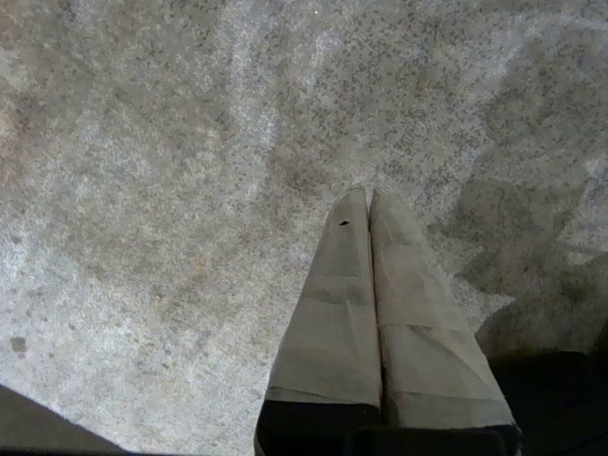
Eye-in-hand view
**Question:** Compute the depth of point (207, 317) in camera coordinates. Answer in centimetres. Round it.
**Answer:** 50 cm

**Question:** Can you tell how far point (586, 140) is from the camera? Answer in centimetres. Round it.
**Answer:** 40 cm

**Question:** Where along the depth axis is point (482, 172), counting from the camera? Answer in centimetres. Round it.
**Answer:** 41 cm

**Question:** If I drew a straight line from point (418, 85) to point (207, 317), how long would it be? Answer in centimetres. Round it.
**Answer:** 31 cm

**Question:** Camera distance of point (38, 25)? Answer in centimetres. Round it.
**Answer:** 40 cm

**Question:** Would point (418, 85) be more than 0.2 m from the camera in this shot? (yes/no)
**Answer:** yes

